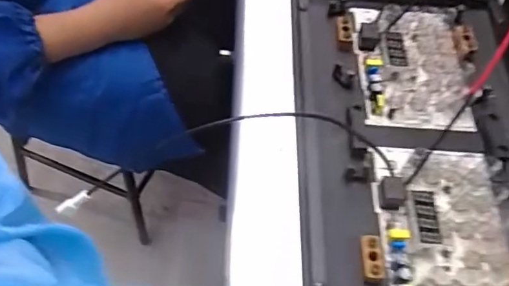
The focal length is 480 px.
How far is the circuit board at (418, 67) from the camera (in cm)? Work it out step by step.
Edges: (417, 9), (417, 128)
Actual size ~ 10.3 cm
Size in the image = 128 - 9 = 119 px
Depth = focal length * actual size / size in the image = 480 * 10.3 / 119 = 41.5 cm
